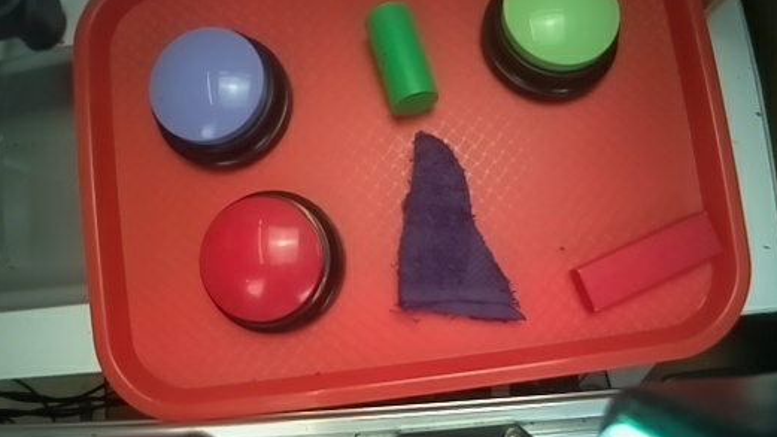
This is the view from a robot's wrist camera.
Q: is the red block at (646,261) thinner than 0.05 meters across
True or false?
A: True
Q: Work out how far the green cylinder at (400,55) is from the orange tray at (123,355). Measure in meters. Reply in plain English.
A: The segment joining the green cylinder at (400,55) and the orange tray at (123,355) has a length of 0.247 meters.
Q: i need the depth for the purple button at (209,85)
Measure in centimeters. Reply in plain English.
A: Looking through the camera, the purple button at (209,85) is about 28.0 centimeters away.
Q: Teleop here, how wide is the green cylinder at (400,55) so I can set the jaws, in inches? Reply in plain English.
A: A gripper closing on the green cylinder at (400,55) needs an opening of about 1.1 inches.
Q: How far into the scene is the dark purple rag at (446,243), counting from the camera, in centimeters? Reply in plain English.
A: From the lens, the dark purple rag at (446,243) is about 29.0 centimeters away.
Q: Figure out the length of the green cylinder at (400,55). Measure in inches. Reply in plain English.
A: At full length, the green cylinder at (400,55) measures close to 2.6 inches.
